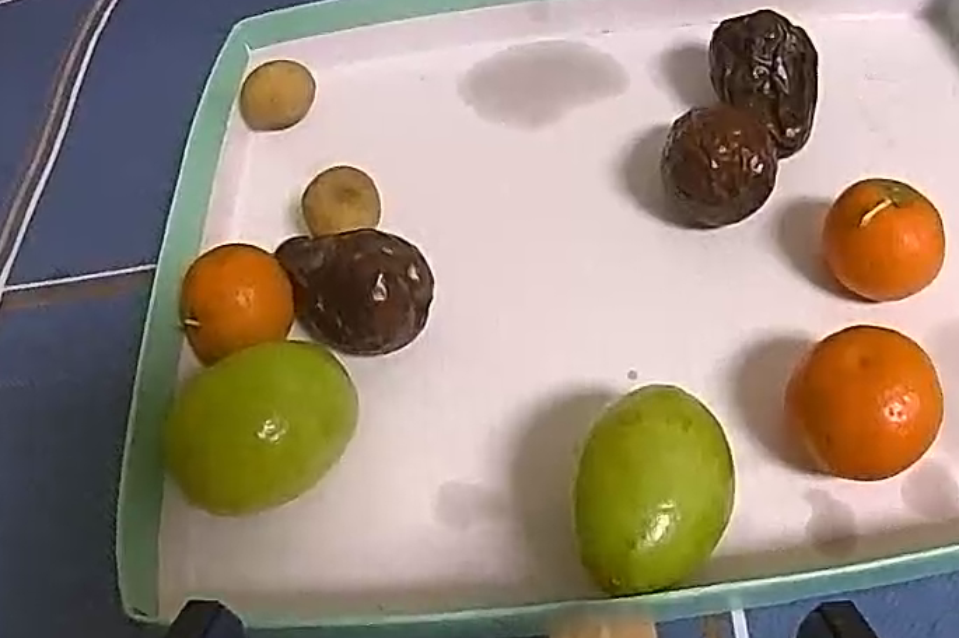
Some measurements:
- What gripper opening do I need for the green fruit at pixel column 654, row 488? Measure in cm.
- 3.4 centimetres
- What's the spatial distance between the dark brown fruit at pixel column 763, row 59 and the green fruit at pixel column 654, row 488? Measure in cm.
- 15.8 centimetres
- Which is at a greater distance from the camera, the dark brown fruit at pixel column 763, row 59 or the green fruit at pixel column 654, row 488?
- The dark brown fruit
